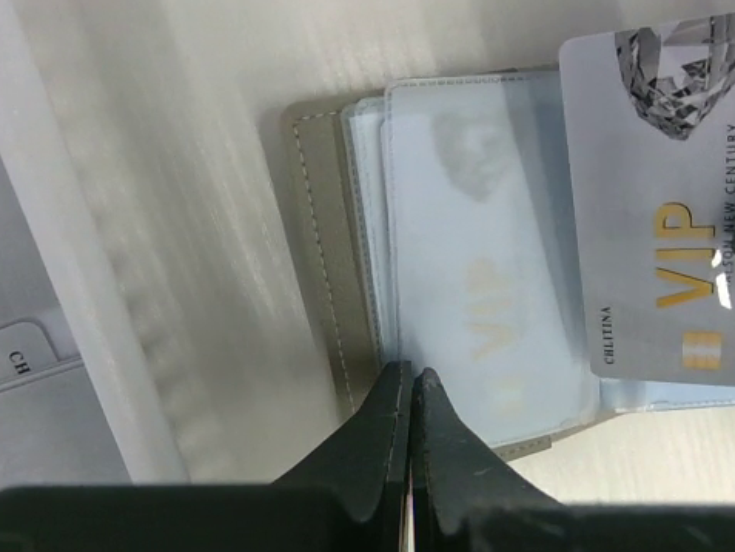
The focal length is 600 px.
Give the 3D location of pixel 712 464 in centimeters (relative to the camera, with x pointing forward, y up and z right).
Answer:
(19.8, -6.5, 12.0)

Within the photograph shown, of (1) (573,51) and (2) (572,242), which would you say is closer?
(1) (573,51)

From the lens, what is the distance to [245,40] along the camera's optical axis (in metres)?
0.13

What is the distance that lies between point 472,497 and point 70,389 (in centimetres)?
9.2

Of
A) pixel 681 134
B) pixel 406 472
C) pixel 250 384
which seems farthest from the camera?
pixel 250 384

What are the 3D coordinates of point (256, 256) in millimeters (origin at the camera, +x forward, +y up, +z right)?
(140, 4, -25)

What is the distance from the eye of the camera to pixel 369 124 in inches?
5.29

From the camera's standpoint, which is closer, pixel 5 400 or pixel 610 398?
pixel 5 400

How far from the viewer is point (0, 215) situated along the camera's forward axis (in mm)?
119

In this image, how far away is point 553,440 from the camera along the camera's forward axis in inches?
6.68

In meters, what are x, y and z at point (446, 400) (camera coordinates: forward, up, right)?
(0.117, -0.024, 0.016)

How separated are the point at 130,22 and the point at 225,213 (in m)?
0.04

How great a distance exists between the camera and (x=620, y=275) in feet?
0.43

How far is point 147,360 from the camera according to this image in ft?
0.45

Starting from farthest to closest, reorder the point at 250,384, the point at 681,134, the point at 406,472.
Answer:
the point at 250,384 → the point at 681,134 → the point at 406,472

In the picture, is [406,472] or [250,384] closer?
[406,472]

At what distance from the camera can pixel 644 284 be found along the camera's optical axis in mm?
130

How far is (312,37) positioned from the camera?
0.14 metres

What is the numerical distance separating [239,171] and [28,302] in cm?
5.0

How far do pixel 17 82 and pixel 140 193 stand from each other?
29 mm

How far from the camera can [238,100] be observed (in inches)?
5.24

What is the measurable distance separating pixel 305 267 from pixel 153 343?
0.124 ft
